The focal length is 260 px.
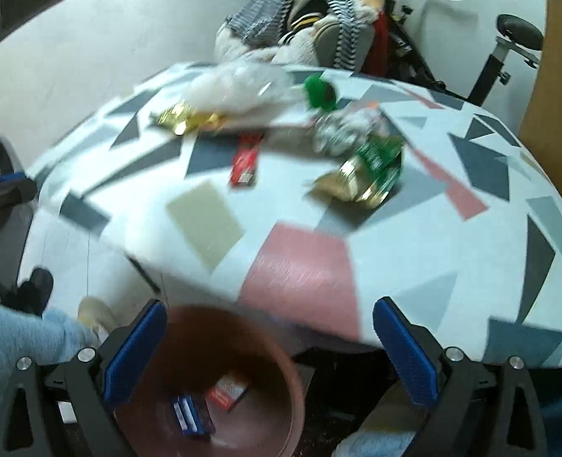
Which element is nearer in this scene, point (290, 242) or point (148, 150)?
point (290, 242)

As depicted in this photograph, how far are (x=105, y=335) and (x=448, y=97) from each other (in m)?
1.006

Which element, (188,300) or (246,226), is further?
(188,300)

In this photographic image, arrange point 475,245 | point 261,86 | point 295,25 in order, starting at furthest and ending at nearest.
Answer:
point 295,25 → point 261,86 → point 475,245

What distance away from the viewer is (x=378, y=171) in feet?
0.710

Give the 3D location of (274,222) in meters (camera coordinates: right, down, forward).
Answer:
(-0.005, -0.004, 0.202)

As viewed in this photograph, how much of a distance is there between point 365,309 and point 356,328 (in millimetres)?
14

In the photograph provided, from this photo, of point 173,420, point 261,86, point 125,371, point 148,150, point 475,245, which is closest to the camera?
point 125,371

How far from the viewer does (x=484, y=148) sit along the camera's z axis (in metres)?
0.292

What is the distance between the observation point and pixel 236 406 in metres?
0.413

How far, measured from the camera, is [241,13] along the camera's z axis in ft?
2.496

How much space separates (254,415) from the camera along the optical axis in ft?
1.308

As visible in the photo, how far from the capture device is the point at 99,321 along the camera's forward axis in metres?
0.524

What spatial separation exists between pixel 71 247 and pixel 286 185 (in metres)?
1.063

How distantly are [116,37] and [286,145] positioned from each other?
1.126 metres

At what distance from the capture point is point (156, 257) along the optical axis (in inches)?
7.52

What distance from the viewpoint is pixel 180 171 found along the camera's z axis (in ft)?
0.834

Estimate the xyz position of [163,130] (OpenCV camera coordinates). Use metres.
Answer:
(-0.170, -0.144, 0.328)

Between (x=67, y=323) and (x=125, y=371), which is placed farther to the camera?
(x=67, y=323)

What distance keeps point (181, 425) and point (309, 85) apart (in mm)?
545

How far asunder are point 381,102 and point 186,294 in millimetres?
684

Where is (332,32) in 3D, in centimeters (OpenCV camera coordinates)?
(16.1, -58.5, 59.4)

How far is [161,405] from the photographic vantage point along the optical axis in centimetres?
34.2
